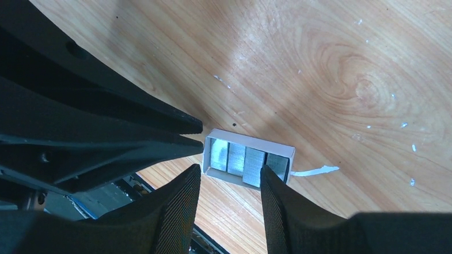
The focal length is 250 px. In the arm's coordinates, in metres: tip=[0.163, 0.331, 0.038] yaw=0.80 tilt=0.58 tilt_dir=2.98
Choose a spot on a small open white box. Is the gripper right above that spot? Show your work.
Small open white box: pixel (288, 154)
Going straight down, the gripper lands at: (237, 160)
Gap right in the picture ≈ 0.032 m
Gap up in the picture ≈ 0.009 m
Picture right, in the arm's axes = (cos(yaw), sin(yaw)) = (cos(0.80), sin(0.80)) = (0.697, 0.717)
Picture up, in the arm's axes = (-sin(yaw), cos(yaw)) = (-0.717, 0.697)
Move = gap right * picture right + gap up * picture up = 0.032 * (0.697, 0.717) + 0.009 * (-0.717, 0.697) = (0.016, 0.029) m
Goal = tip + move = (0.163, 0.331) + (0.016, 0.029) = (0.179, 0.360) m
Length of the move = sqrt(0.016^2 + 0.029^2) = 0.033 m
Lined up (within 0.02 m)? 0.033 >= 0.02, so no
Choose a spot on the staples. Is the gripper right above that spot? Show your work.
Staples: pixel (245, 158)
Going straight down, the gripper lands at: (237, 160)
Gap right in the picture ≈ 0.006 m
Gap up in the picture ≈ 0.003 m
Picture right, in the arm's axes = (cos(yaw), sin(yaw)) = (cos(0.80), sin(0.80)) = (0.697, 0.717)
Picture up, in the arm's axes = (-sin(yaw), cos(yaw)) = (-0.717, 0.697)
Move = gap right * picture right + gap up * picture up = 0.006 * (0.697, 0.717) + 0.003 * (-0.717, 0.697) = (0.002, 0.006) m
Goal = tip + move = (0.163, 0.331) + (0.002, 0.006) = (0.165, 0.337) m
Length of the move = sqrt(0.002^2 + 0.006^2) = 0.006 m
Lined up (within 0.02 m)? 0.006 < 0.02, so yes
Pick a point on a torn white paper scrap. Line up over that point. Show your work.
Torn white paper scrap: pixel (314, 170)
Going straight down, the gripper lands at: (237, 160)
Gap right in the picture ≈ 0.047 m
Gap up in the picture ≈ -0.004 m
Picture right, in the arm's axes = (cos(yaw), sin(yaw)) = (cos(0.80), sin(0.80)) = (0.697, 0.717)
Picture up, in the arm's axes = (-sin(yaw), cos(yaw)) = (-0.717, 0.697)
Move = gap right * picture right + gap up * picture up = 0.047 * (0.697, 0.717) + (-0.004) * (-0.717, 0.697) = (0.036, 0.031) m
Goal = tip + move = (0.163, 0.331) + (0.036, 0.031) = (0.199, 0.362) m
Length of the move = sqrt(0.036^2 + 0.031^2) = 0.048 m
Lined up before the move (within 0.02 m)? 0.048 >= 0.02, so no
